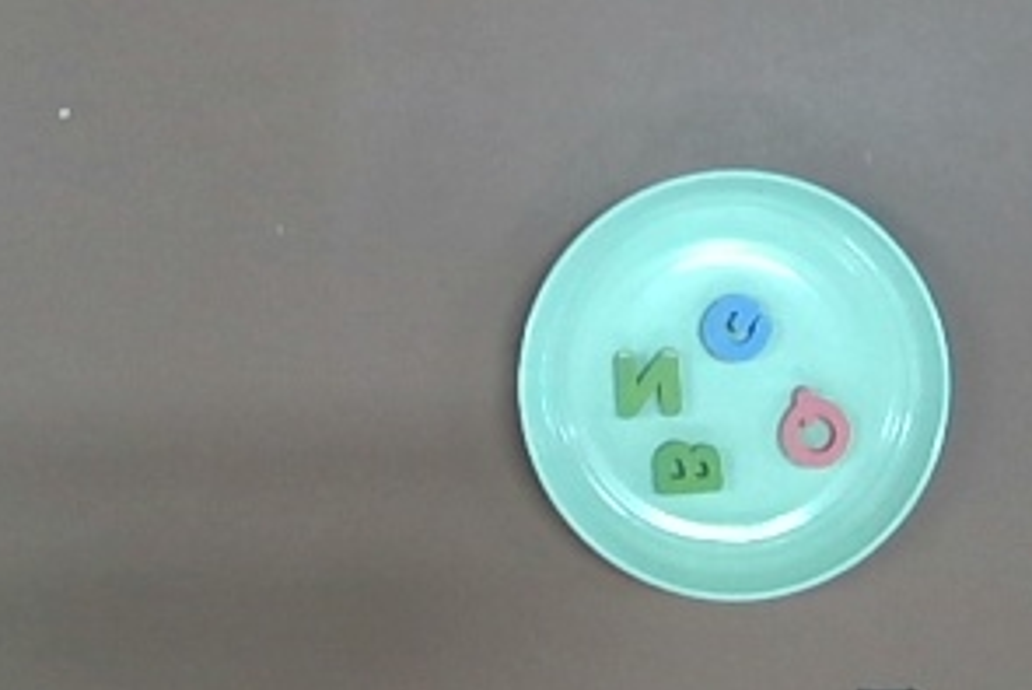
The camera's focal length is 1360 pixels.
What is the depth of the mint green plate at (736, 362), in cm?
63.1
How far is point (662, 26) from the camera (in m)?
0.649
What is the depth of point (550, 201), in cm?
65.1
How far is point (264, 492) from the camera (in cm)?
65.4
